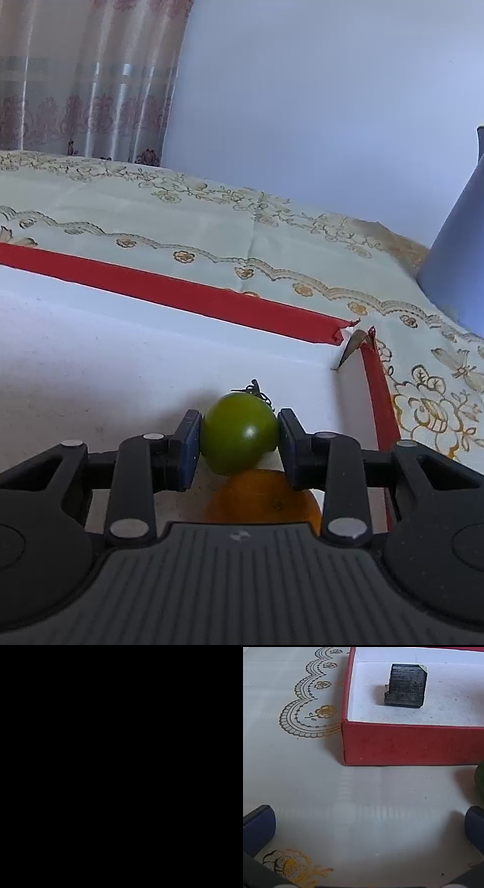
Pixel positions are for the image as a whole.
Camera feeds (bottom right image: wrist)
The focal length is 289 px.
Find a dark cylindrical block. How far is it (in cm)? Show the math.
Location: (404, 686)
Endpoints: (403, 707), (408, 663)
Apparent size = √((408 - 403)² + (707 - 663)²) = 44 px
True size ≈ 3.7 cm
Depth = focal length · true size / apparent size = 289 · 3.7 / 44 = 24.3 cm
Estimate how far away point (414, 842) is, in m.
0.139
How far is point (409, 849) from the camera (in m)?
0.136
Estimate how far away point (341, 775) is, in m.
0.181
